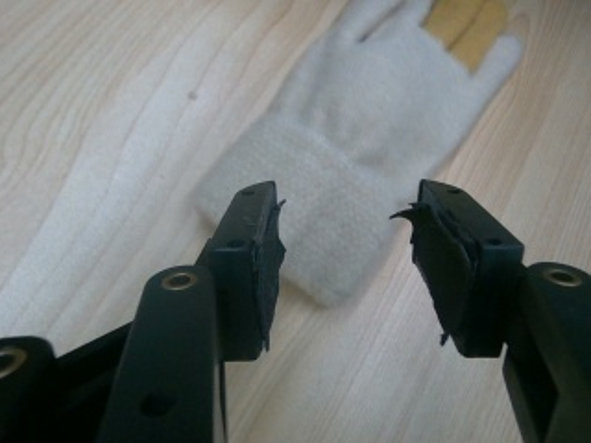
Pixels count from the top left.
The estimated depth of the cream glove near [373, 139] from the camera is 6.4 inches.
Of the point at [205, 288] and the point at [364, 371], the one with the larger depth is the point at [364, 371].
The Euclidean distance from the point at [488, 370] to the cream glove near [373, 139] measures 4.3 inches.
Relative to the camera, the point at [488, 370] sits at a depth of 6.5 inches.
